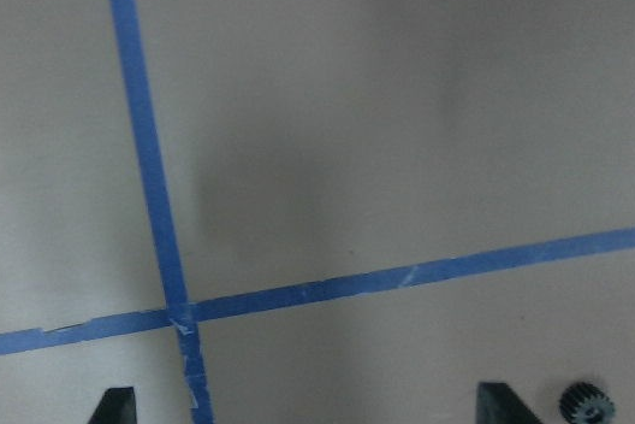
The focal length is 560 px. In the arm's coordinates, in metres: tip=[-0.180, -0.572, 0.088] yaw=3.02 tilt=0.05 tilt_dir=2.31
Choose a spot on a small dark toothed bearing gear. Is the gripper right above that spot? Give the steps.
Small dark toothed bearing gear: at (586, 407)
Going straight down, the gripper lands at: (279, 292)
Offset right in the picture ≈ 0.145 m
Offset up in the picture ≈ -0.062 m
Picture right, in the arm's axes = (cos(yaw), sin(yaw)) = (cos(3.02), sin(3.02)) = (-0.993, 0.121)
Picture up, in the arm's axes = (-sin(yaw), cos(yaw)) = (-0.121, -0.993)
Move = offset right × picture right + offset up × picture up = 0.145 × (-0.993, 0.121) + (-0.062) × (-0.121, -0.993) = (-0.136, 0.079) m
Target = tip + move = (-0.180, -0.572) + (-0.136, 0.079) = (-0.316, -0.493) m
Distance to move = √((-0.136)² + 0.079²) = 0.157 m
Lined up (within 0.02 m)? 0.157 ≥ 0.02, so no
